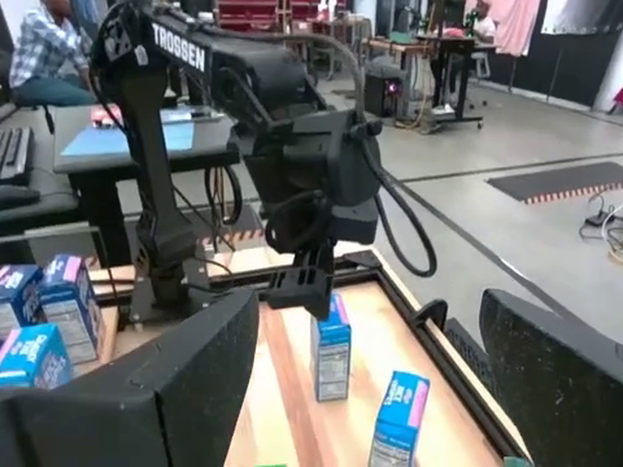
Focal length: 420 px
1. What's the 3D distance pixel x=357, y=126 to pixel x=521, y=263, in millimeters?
Roughly 2314 mm
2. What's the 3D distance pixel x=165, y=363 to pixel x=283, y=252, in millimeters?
Roughly 365 mm
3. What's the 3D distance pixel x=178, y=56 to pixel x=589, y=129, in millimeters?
Roughly 5455 mm
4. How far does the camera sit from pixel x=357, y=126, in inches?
Roughly 12.9 in
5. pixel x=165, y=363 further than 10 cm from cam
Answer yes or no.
No
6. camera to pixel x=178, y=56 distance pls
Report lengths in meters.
Roughly 0.438 m
